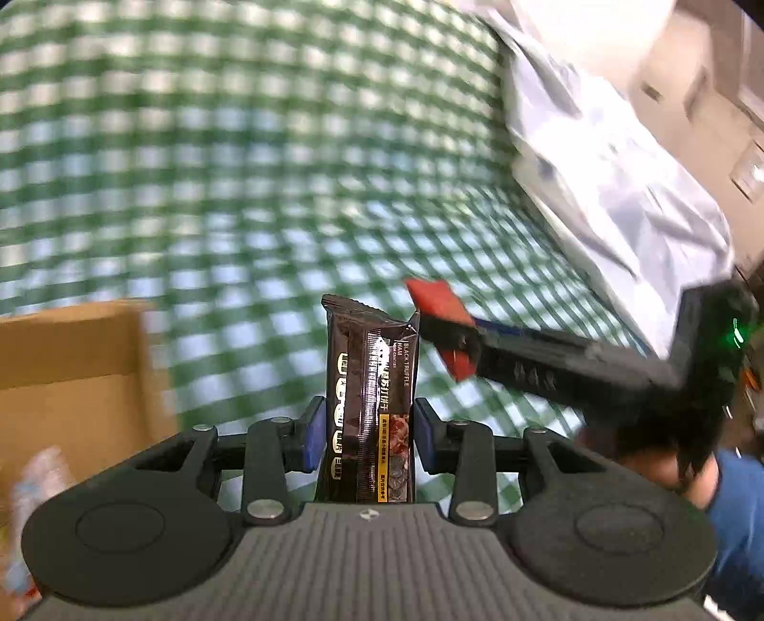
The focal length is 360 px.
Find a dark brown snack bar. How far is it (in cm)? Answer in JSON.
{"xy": [370, 382], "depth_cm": 14.4}
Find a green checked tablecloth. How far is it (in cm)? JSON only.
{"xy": [238, 166], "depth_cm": 49.8}
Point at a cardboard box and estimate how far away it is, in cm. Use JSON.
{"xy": [71, 363], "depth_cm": 25.1}
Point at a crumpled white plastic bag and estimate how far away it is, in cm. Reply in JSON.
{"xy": [597, 166], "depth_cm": 80.3}
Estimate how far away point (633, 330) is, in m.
0.73
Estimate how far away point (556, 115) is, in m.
0.76
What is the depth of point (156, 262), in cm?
42.3
